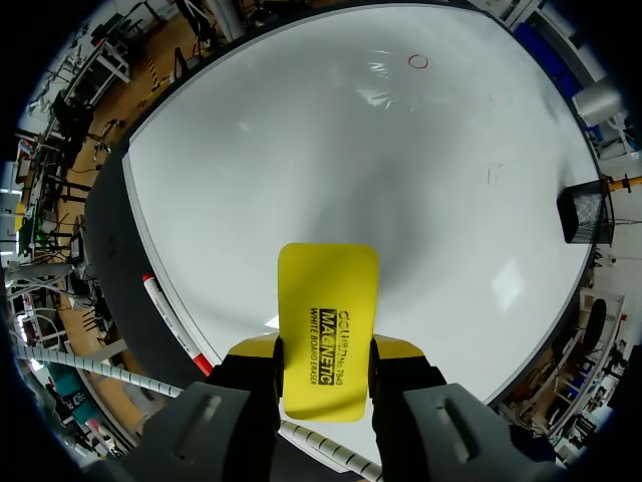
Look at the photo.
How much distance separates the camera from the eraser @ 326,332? 0.092 m
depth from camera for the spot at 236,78 0.168 m
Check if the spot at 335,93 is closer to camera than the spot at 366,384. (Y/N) N
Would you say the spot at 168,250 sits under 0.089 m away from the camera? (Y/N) N
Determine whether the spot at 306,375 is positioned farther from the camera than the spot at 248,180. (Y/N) N
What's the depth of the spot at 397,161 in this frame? 0.166 m
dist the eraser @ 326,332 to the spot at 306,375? 0.026 m
